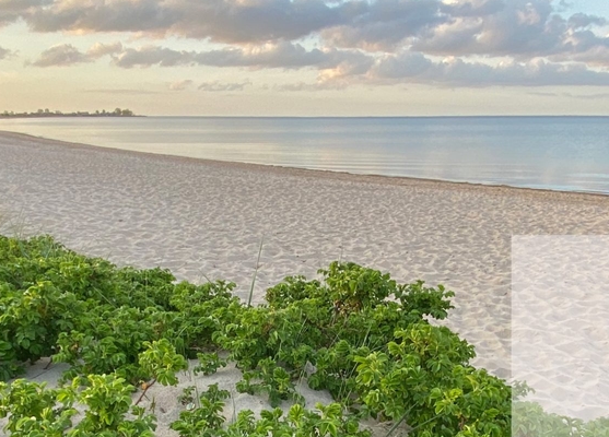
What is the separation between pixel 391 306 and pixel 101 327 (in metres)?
2.04

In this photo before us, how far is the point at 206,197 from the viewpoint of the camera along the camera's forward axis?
845 inches

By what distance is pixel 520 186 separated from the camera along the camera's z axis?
27.5 m

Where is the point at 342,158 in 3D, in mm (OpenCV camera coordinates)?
(2598, -3710, 43372)

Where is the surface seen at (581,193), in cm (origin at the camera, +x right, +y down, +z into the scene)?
(1036, -95, 2402)

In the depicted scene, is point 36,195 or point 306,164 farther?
point 306,164

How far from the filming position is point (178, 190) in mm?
23252

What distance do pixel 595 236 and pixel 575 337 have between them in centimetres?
744

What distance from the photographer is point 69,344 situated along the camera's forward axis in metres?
4.84

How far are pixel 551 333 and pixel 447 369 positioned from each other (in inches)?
181

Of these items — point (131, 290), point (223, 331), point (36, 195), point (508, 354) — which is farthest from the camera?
point (36, 195)

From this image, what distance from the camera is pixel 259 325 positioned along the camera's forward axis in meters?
4.90

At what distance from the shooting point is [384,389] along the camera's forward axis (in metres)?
3.69

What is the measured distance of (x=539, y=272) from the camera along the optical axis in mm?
11008

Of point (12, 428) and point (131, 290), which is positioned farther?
point (131, 290)

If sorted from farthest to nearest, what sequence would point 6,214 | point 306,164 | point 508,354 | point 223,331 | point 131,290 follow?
point 306,164, point 6,214, point 508,354, point 131,290, point 223,331

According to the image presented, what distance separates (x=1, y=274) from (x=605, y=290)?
788 cm

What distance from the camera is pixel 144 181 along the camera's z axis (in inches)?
1035

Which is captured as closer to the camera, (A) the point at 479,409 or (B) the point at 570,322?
(A) the point at 479,409

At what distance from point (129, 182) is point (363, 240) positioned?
13861mm

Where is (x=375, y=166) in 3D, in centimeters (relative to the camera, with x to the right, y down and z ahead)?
(405, -285, 3770)

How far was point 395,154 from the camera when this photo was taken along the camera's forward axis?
161 ft

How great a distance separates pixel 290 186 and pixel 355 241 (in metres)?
11.0
